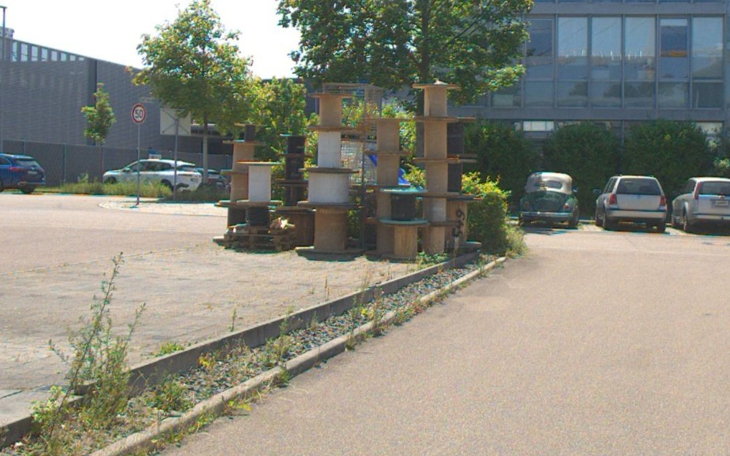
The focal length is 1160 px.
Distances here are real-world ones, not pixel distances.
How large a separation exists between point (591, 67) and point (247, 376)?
34565 millimetres

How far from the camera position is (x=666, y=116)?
40.6m

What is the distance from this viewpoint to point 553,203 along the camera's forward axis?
103ft

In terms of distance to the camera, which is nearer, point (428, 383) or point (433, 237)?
point (428, 383)

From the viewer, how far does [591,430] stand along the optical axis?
23.5 feet

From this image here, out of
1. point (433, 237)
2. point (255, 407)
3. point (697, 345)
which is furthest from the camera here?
point (433, 237)

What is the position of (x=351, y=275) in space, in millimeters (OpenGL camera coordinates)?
(-186, -624, -16010)

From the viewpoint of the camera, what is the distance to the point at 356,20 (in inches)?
1253

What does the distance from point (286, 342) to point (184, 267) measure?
779 centimetres

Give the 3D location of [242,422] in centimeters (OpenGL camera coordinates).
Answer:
(-77, -118, -749)

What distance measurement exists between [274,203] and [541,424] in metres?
13.4

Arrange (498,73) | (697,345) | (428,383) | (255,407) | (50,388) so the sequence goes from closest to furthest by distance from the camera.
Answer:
(50,388)
(255,407)
(428,383)
(697,345)
(498,73)

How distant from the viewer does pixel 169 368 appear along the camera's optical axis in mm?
8010

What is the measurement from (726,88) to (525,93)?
7198 mm

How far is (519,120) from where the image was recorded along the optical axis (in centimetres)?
4151

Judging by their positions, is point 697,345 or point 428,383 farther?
point 697,345

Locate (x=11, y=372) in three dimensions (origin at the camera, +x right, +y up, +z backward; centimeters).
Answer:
(-235, -92, -796)

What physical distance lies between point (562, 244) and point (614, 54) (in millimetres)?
17639

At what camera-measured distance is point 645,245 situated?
2578 centimetres

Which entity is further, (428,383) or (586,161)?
(586,161)

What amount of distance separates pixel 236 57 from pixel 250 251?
23372 mm

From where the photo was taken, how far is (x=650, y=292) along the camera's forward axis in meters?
15.5

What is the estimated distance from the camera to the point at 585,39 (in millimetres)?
41235
